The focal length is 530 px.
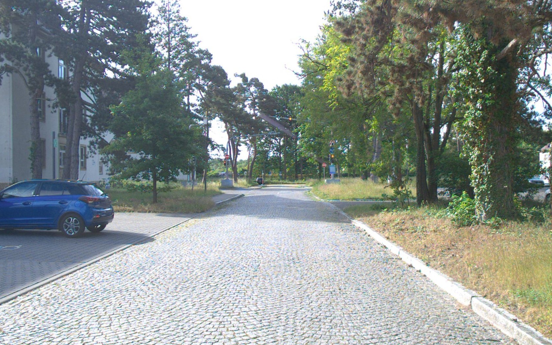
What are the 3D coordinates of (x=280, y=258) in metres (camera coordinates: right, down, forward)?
(0.08, 1.54, 9.92)

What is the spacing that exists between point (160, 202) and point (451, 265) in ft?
68.2

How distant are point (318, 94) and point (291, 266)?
1450 centimetres

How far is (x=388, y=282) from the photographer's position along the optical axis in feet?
25.5

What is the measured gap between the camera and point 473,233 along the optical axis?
10385mm

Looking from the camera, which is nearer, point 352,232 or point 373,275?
point 373,275

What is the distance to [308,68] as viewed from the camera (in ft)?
78.9

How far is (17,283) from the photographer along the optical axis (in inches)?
337

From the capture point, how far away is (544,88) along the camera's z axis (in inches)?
827

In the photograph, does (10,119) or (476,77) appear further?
(10,119)

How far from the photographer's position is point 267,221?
60.6 feet

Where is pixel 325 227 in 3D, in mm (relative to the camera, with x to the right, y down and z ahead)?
(1503, 1577, 15799)

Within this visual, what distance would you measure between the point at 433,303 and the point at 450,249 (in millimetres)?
3123

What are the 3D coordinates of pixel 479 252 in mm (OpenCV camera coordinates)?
(3173, 1179, 8094)

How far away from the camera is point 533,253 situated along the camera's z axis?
6867mm

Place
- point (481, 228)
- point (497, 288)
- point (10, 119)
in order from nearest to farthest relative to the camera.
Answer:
1. point (497, 288)
2. point (481, 228)
3. point (10, 119)

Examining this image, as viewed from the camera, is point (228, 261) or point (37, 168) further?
point (37, 168)

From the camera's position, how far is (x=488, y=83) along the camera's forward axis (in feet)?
37.2

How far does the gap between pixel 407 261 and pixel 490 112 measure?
374 centimetres

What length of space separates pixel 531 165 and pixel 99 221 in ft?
49.0

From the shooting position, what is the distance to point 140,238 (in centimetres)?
1487

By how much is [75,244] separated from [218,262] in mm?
5399

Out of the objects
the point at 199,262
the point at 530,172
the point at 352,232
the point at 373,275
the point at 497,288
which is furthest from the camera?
the point at 530,172
